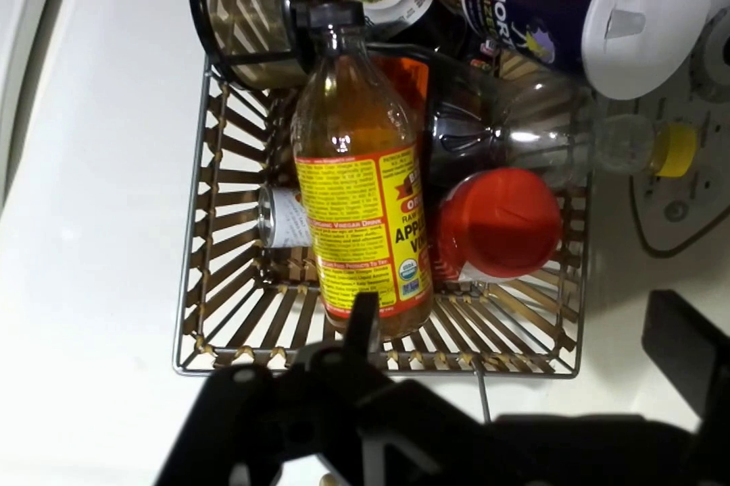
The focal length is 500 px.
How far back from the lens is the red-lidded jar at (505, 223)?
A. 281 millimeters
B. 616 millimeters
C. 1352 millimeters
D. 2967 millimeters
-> A. 281 millimeters
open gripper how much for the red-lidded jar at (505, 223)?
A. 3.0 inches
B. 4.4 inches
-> A. 3.0 inches
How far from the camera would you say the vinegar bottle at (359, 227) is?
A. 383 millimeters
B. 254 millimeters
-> B. 254 millimeters
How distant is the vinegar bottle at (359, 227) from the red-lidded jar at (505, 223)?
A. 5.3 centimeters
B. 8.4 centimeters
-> B. 8.4 centimeters
